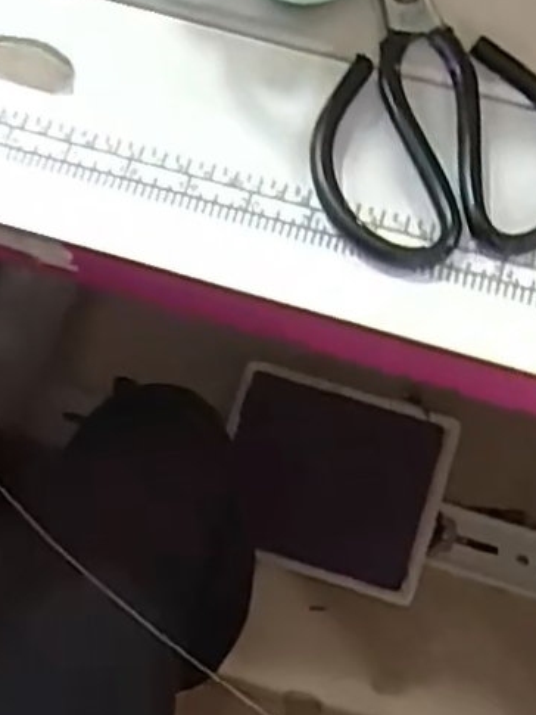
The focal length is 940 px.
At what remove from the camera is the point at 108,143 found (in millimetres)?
383

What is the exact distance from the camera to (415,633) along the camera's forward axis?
984 mm

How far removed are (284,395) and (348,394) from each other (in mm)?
69

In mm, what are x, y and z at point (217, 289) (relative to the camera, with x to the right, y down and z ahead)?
(-20, -26, 365)

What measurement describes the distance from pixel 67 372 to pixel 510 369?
2.447ft

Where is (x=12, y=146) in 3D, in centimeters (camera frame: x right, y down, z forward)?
(-10.3, -8.5, 38.2)

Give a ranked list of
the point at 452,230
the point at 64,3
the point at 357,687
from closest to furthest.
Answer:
the point at 452,230 < the point at 64,3 < the point at 357,687

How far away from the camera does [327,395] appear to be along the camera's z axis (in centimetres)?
102.5

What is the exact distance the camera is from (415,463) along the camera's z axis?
99.1cm

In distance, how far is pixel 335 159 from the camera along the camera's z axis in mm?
372

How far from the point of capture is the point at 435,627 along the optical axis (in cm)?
98.7

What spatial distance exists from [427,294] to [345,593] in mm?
697

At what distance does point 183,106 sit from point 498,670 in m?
0.772

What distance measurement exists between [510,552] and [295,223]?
74.3 cm

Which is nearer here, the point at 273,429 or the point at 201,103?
the point at 201,103

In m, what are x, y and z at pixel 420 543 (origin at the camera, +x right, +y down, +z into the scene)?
(0.160, 0.195, 0.991)

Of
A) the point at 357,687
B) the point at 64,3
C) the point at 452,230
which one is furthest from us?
the point at 357,687

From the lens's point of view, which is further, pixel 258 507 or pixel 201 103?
pixel 258 507

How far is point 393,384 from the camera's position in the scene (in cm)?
104.4

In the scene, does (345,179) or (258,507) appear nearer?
(345,179)

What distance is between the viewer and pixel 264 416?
1.027 meters

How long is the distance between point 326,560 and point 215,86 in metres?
0.686

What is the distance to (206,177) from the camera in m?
0.376
